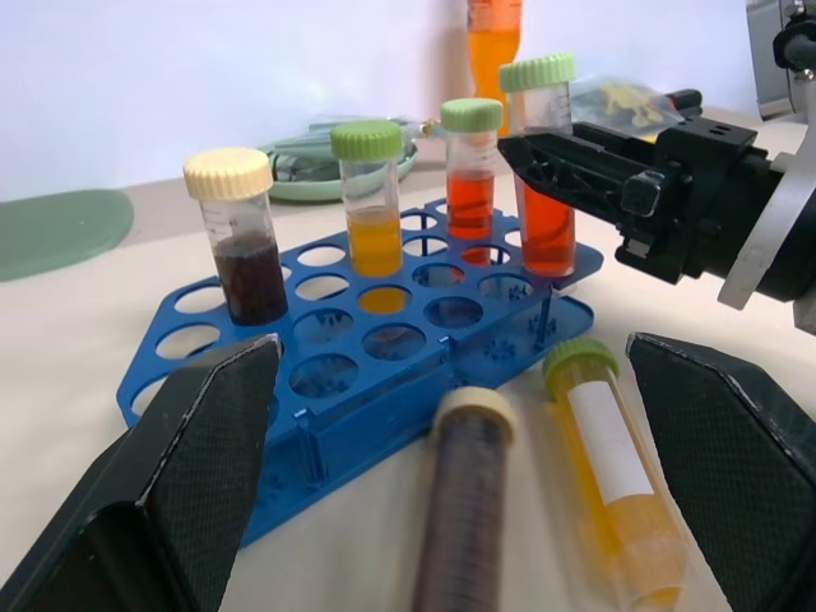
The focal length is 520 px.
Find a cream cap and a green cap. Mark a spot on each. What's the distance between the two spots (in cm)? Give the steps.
Cream cap: pixel (233, 172), depth: about 20.1 cm
Green cap: pixel (525, 75), depth: about 22.4 cm
Difference in the image plane: about 12.9 cm
Depth difference = 22.4 - 20.1 = 2.3 cm
Distance = sqrt(difference in the image plane^2 + depth difference^2) = sqrt(12.9^2 + 2.3^2) = 13.1 cm
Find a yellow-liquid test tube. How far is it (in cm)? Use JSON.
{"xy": [633, 541], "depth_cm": 17.3}
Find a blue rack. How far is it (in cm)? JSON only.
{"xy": [364, 376], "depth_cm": 20.7}
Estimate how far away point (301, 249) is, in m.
0.310
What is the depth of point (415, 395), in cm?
22.5
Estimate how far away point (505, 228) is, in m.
0.318
